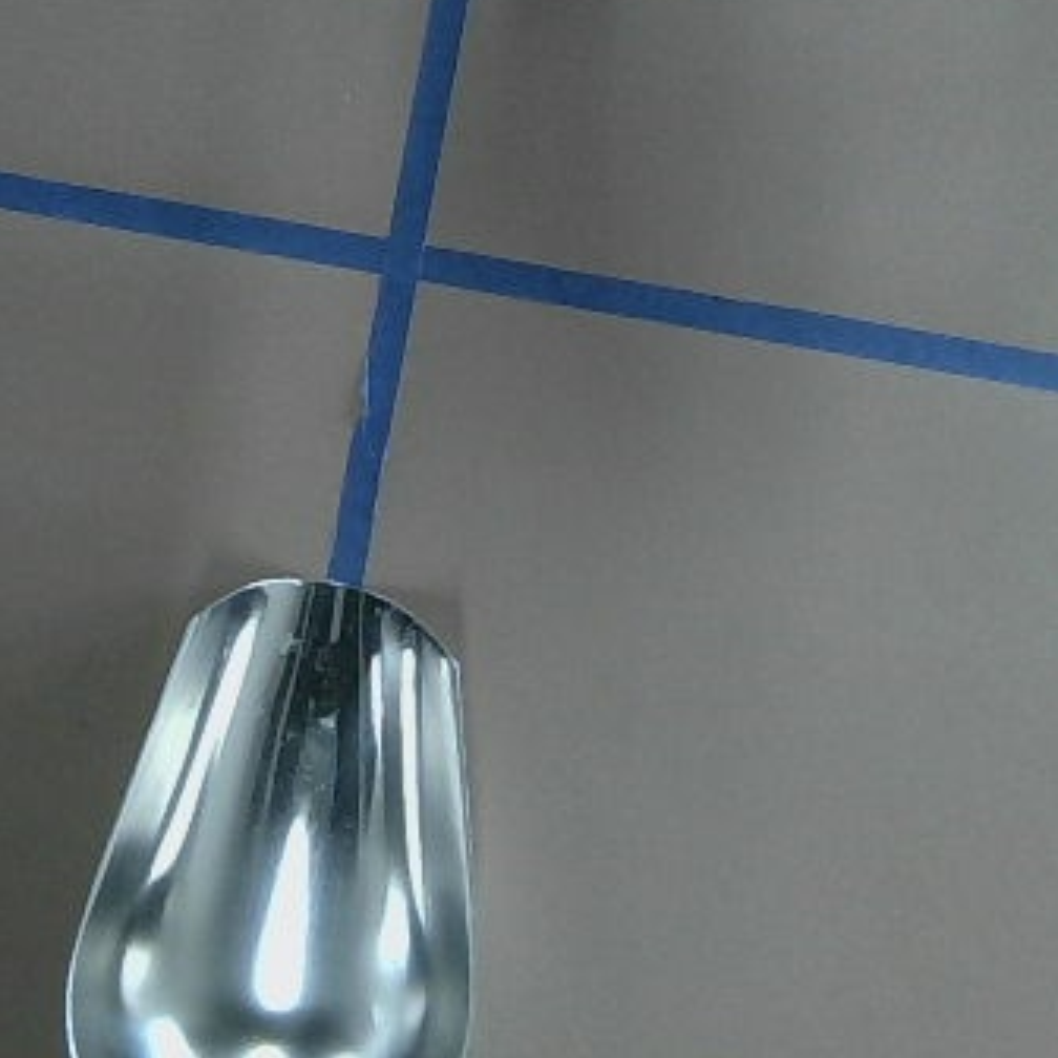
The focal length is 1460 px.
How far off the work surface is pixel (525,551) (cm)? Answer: 0.0 cm
